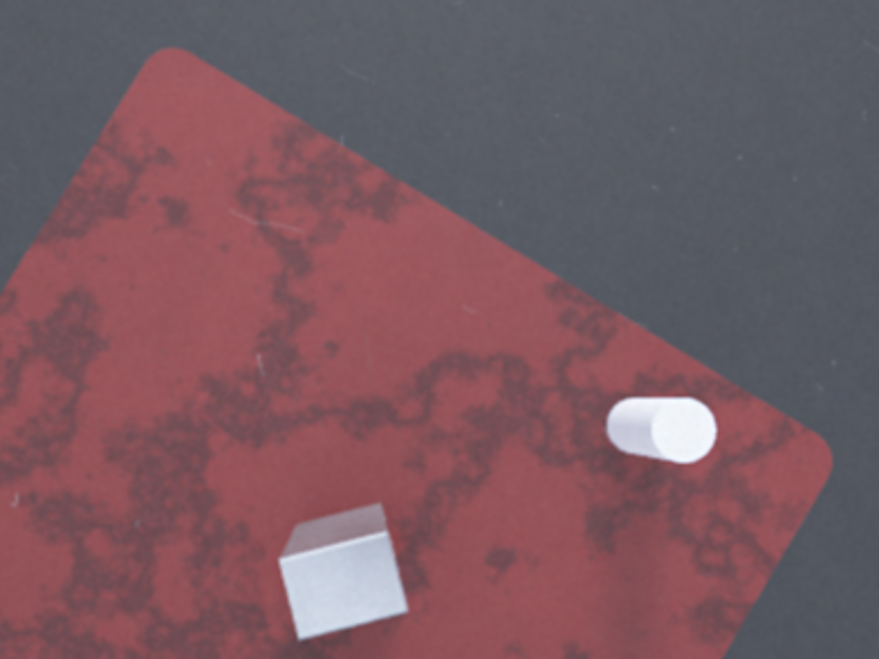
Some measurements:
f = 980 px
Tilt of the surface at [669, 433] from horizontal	1 deg
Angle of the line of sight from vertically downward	6 deg
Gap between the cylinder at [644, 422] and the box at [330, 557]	11.4 cm
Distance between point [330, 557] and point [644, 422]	14.6 cm
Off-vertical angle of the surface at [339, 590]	90 deg
